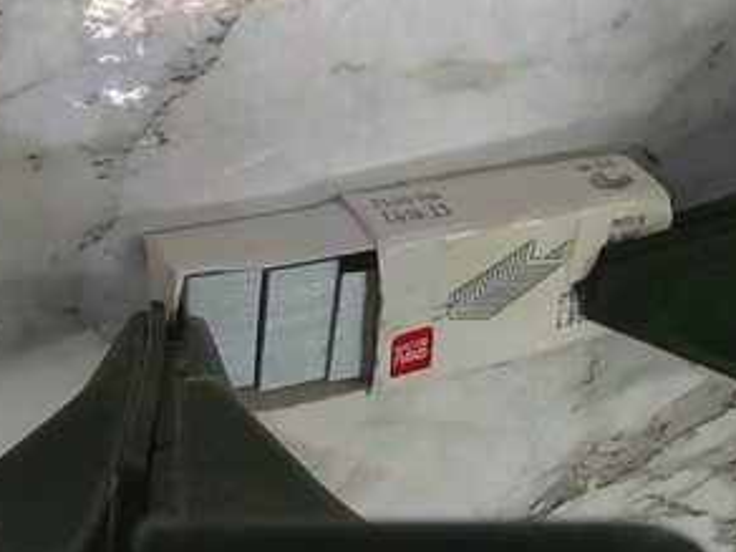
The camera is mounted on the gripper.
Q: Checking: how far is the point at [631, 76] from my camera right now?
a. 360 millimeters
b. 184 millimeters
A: b
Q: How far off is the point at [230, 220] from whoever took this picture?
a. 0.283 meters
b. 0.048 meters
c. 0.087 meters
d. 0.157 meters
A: d
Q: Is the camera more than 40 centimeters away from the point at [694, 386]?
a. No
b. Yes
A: a
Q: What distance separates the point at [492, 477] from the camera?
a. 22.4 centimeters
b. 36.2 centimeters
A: a
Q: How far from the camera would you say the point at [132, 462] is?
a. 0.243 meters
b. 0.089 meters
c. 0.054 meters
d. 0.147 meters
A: b
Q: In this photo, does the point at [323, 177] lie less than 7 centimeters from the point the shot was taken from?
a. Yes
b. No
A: b
